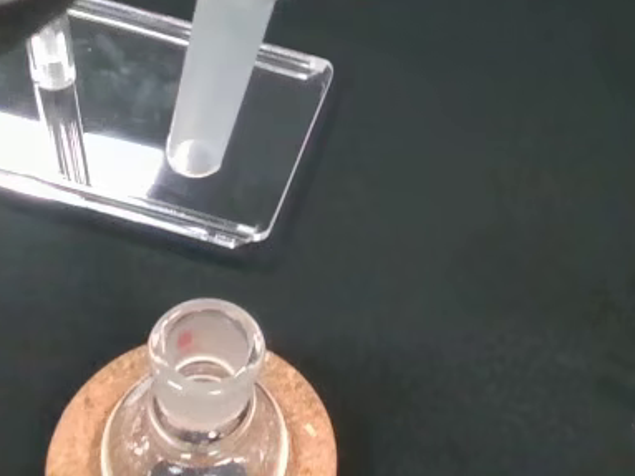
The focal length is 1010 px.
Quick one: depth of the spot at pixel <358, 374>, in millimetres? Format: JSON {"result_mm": 370}
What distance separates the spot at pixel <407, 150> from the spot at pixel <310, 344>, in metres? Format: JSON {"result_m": 0.099}
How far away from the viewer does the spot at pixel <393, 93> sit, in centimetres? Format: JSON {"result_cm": 43.4}
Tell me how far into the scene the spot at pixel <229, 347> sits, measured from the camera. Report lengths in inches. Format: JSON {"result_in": 11.0}
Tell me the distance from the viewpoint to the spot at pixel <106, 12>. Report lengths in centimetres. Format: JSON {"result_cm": 44.3}
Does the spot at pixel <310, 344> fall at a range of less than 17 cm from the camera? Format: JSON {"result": false}
